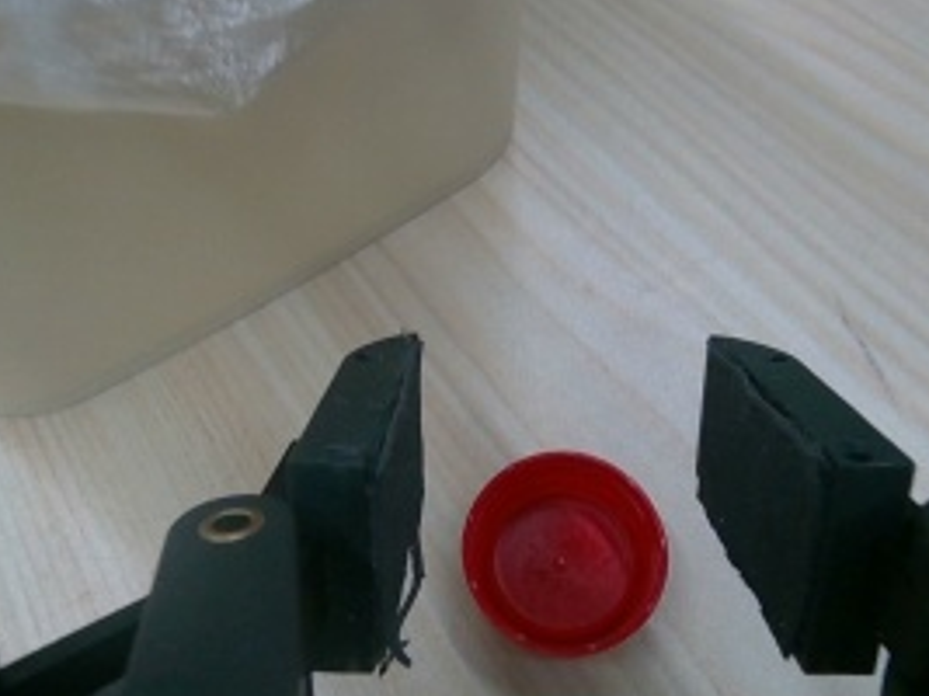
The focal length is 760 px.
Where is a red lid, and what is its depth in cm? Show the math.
Position in the image: (561, 537)
Endpoints: (492, 481), (639, 629)
Apparent span = sqrt((639 - 492)^2 + (629 - 481)^2) = 209 px
Real span ≈ 3.3 cm
Depth = focal length * real span / apparent span = 760 * 3.3 / 209 = 12.0 cm
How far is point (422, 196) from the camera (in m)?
0.166
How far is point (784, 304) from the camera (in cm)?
15.7
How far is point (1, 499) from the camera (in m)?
0.139
